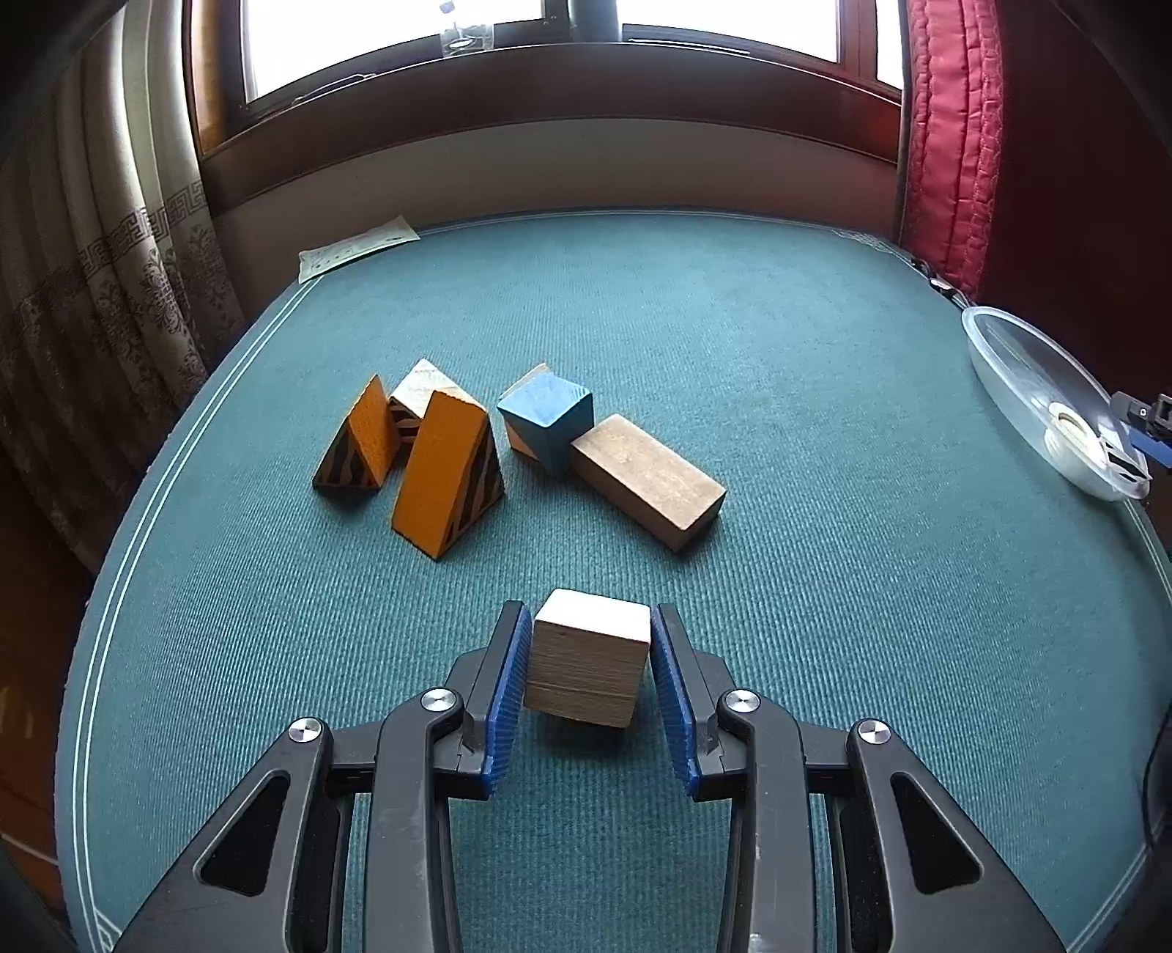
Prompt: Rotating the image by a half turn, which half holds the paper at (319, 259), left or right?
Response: right

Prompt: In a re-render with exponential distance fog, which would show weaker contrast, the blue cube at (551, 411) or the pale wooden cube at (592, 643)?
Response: the blue cube

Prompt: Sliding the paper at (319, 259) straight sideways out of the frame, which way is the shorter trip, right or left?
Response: left

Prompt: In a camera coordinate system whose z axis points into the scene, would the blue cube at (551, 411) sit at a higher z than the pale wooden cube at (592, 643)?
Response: yes

